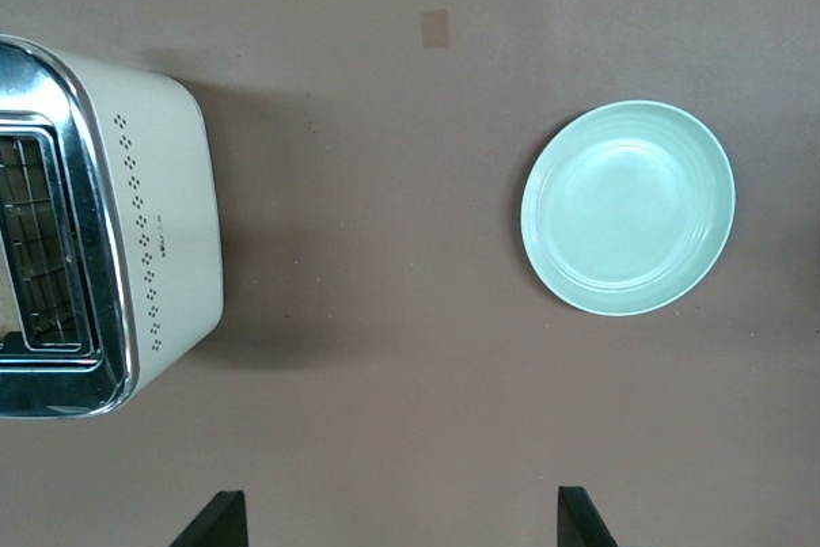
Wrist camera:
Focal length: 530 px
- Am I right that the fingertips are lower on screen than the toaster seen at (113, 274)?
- Yes
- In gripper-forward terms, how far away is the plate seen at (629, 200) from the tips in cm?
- 34.6cm
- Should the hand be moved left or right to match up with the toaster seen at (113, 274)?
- Left
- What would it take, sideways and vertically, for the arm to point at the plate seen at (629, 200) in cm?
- 19.0cm to the right; 12.8cm up
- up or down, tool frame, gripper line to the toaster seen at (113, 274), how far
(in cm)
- 6.4cm up
